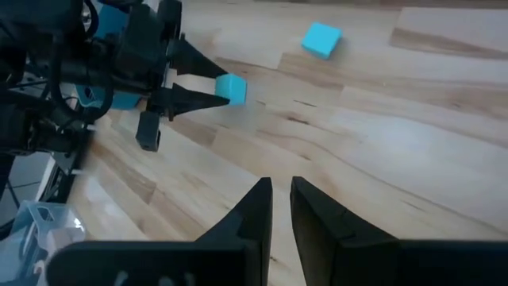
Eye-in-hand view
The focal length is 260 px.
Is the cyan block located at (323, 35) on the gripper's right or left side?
right
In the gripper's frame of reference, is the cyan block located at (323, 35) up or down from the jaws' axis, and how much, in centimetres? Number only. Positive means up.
7.0
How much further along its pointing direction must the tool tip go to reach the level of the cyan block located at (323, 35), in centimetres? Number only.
20.7
